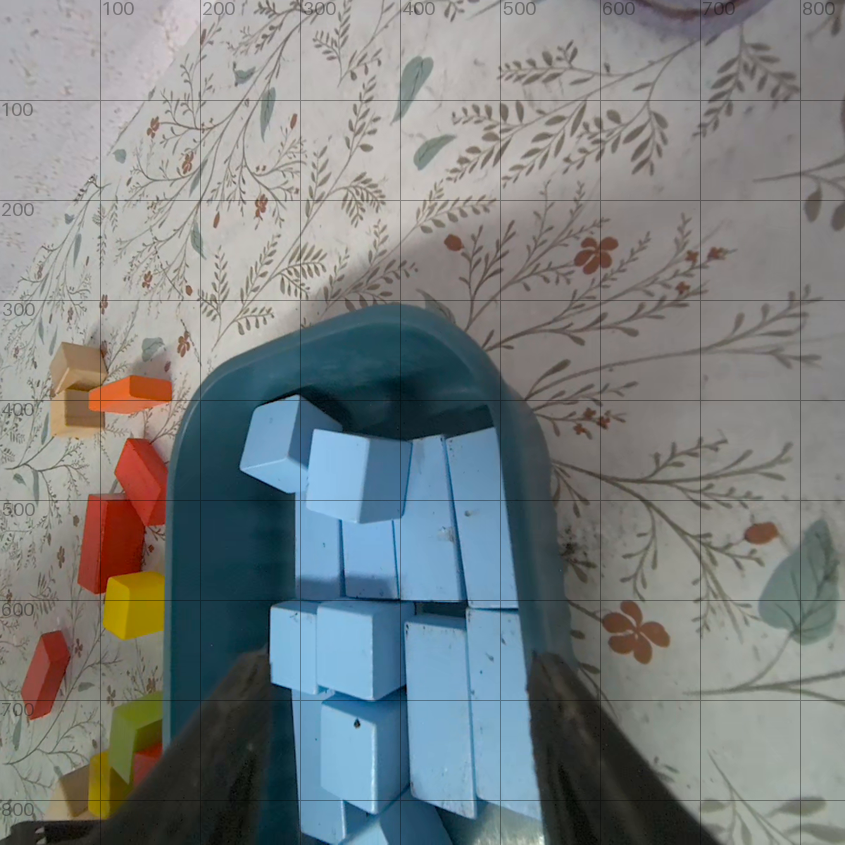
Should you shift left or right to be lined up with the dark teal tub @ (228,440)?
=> Relative to my fingers, the dark teal tub @ (228,440) is on my left.
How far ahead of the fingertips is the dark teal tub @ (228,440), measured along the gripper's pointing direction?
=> The axial distance from the jaws to the dark teal tub @ (228,440) is 5.1 inches.
